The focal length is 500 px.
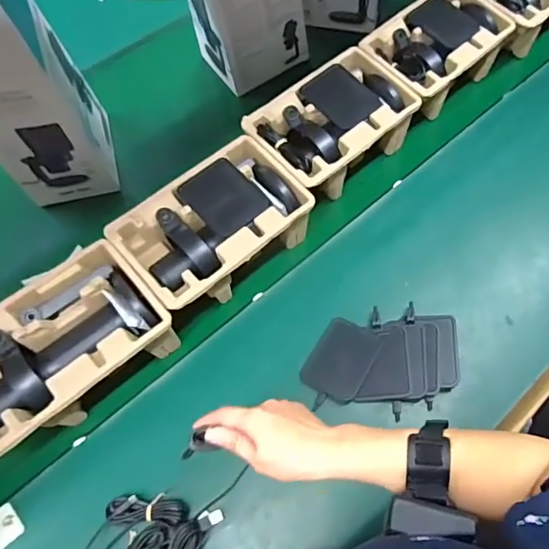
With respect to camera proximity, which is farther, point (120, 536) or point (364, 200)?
point (364, 200)

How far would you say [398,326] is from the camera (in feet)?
2.119

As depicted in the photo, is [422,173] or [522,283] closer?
[522,283]

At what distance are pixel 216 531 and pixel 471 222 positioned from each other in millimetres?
538

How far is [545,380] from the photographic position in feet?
1.933

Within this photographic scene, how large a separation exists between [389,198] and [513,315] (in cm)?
26.3

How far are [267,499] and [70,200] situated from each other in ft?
1.659

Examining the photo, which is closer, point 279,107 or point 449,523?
point 449,523

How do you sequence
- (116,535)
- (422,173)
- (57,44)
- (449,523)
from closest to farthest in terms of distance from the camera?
(449,523)
(116,535)
(57,44)
(422,173)

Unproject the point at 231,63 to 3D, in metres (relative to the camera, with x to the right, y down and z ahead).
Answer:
(-0.058, -0.326, 0.794)

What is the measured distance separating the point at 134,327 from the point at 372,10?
66.5 cm

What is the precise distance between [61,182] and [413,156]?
1.701 ft

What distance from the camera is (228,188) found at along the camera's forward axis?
67.2 centimetres

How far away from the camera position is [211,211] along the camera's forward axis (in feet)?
2.158

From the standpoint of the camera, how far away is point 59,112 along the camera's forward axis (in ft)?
2.129

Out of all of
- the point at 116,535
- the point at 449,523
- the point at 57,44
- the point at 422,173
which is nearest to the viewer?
the point at 449,523

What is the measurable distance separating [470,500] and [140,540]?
0.391 metres

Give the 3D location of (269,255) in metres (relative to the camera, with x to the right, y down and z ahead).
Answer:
(-0.001, -0.027, 0.723)

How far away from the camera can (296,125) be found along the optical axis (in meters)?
0.717

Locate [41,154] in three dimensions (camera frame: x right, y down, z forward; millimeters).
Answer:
(-287, -153, 703)

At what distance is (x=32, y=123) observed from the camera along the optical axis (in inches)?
25.88

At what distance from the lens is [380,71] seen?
727 mm

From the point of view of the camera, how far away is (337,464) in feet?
1.363
